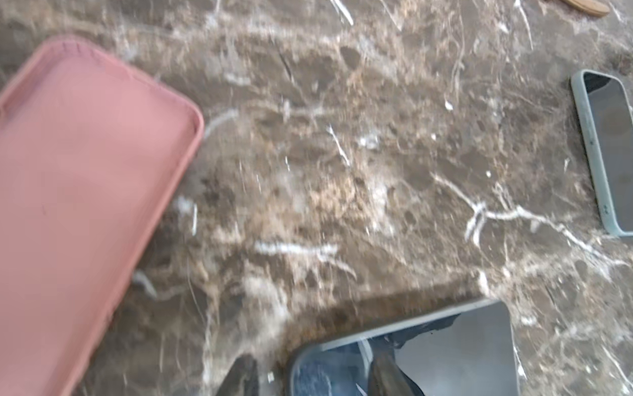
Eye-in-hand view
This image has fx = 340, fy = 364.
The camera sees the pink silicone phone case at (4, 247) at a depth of 133 millimetres.
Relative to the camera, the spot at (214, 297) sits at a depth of 163 millimetres.
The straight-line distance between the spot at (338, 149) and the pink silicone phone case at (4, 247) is 162 millimetres.
